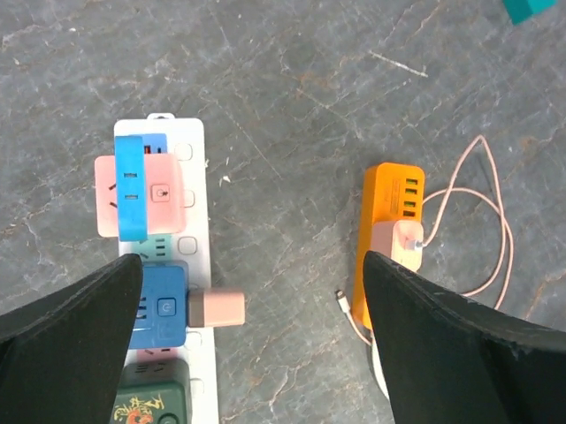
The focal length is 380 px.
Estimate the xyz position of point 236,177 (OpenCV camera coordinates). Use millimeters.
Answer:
(-46, -34, 374)

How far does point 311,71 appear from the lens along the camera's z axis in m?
0.393

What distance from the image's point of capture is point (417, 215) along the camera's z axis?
376 mm

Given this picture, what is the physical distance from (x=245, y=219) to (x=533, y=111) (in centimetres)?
34.3

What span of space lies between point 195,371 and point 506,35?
479mm

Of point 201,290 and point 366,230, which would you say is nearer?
point 201,290

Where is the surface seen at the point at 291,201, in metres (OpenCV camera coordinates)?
(0.007, -0.010, 0.384)

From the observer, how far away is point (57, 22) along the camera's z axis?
34.6cm

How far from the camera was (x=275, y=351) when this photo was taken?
375mm

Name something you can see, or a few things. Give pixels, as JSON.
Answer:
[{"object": "white power strip", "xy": [190, 195]}]

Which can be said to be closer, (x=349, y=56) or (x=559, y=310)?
(x=349, y=56)

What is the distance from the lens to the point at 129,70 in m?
0.357

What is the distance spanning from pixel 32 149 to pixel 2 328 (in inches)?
12.80

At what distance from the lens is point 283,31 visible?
1.275ft

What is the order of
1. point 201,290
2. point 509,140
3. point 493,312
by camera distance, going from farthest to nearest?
point 509,140 → point 201,290 → point 493,312

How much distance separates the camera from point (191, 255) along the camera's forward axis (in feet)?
1.093

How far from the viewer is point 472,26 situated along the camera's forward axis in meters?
0.432

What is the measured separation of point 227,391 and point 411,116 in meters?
0.337
